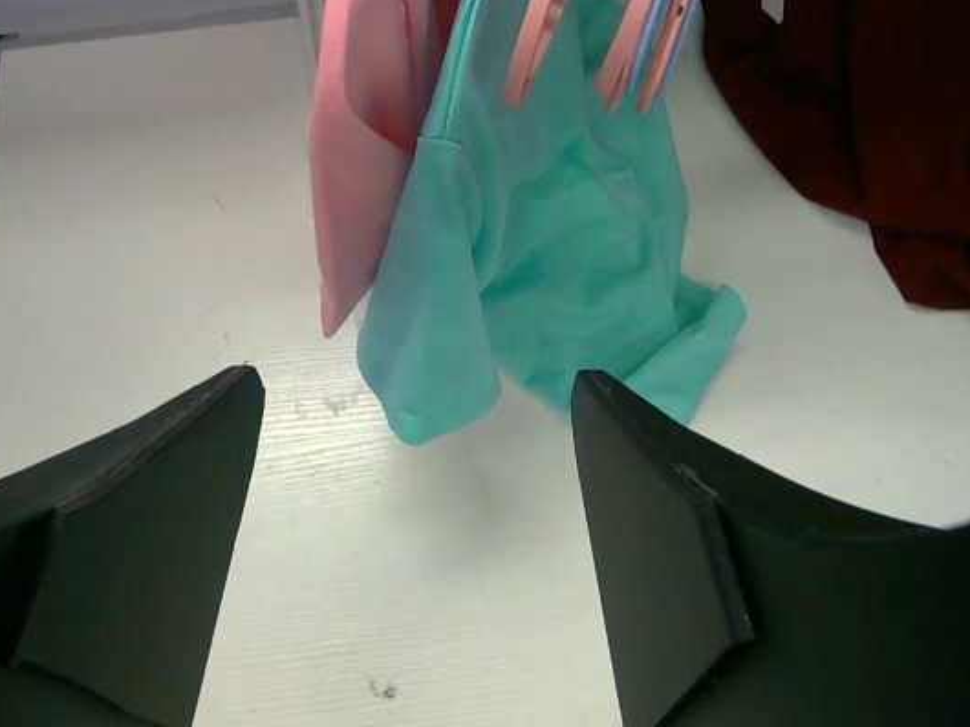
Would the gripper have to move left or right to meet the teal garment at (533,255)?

Right.

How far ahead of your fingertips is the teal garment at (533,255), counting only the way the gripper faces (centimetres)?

28.4 cm.

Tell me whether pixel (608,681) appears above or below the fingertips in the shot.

Below.

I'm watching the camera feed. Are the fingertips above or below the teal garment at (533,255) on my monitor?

Below.

